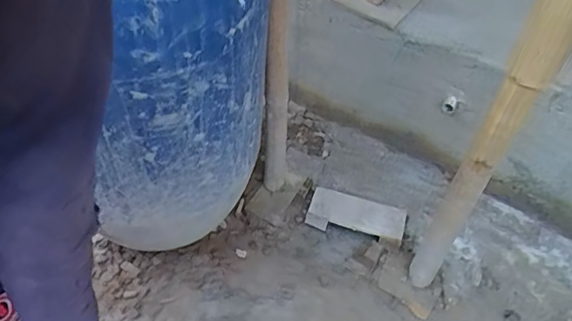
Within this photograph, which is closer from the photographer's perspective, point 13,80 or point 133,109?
point 13,80

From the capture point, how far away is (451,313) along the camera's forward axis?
1.276 meters

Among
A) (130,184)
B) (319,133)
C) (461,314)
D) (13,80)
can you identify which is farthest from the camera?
(319,133)

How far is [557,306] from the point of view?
125.4 centimetres

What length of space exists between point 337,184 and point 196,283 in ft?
1.607

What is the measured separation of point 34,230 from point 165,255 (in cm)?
95.7

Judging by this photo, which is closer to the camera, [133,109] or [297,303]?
[133,109]

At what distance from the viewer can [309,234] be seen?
140.6 centimetres

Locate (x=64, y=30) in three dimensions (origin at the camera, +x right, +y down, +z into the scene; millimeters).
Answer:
(-126, -75, 296)

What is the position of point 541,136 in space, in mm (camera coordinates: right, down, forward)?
(610, -57, 1237)

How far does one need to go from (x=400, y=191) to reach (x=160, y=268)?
0.688 metres

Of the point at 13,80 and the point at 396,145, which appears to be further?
the point at 396,145

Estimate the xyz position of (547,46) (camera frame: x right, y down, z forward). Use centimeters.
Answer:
(35.8, -15.6, 71.0)

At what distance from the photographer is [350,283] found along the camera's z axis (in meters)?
1.313

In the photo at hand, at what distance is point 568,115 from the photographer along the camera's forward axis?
3.786 feet

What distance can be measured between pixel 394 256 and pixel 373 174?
26.4cm

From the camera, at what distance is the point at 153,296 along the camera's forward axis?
1.253 m

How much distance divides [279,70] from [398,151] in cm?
55.6

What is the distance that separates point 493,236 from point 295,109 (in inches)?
27.95

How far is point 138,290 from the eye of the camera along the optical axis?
1266 mm

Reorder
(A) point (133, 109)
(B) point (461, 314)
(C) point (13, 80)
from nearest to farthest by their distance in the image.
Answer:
(C) point (13, 80) → (A) point (133, 109) → (B) point (461, 314)

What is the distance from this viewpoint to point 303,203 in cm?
144.6

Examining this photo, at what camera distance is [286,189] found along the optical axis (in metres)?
1.475
